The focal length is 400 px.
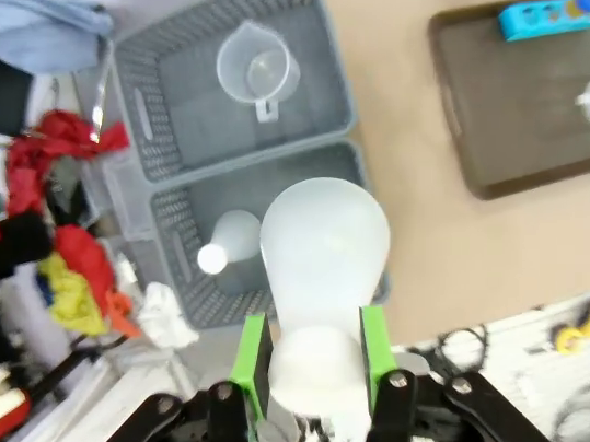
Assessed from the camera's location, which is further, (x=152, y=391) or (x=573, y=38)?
(x=152, y=391)

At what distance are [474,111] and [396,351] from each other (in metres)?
0.515

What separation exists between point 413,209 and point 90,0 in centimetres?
149.9

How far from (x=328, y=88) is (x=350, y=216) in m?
0.408

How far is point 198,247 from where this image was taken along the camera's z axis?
25.67 inches

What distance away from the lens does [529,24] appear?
0.452 meters

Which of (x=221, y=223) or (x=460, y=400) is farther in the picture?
(x=221, y=223)

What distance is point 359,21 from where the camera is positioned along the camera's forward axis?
0.551 m

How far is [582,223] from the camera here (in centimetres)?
55.6

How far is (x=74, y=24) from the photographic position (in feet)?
4.021

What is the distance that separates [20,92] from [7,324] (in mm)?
1627

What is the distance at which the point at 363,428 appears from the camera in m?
0.713

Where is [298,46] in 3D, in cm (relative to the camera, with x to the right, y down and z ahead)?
(0.7, -26.7, 56.9)

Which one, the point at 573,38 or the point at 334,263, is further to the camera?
the point at 573,38

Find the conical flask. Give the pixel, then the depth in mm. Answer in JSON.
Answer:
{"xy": [323, 254], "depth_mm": 195}

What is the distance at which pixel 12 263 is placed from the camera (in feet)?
4.010

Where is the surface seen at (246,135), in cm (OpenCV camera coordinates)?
(-7.5, -13.6, 61.5)

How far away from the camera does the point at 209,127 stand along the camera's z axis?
62.1cm
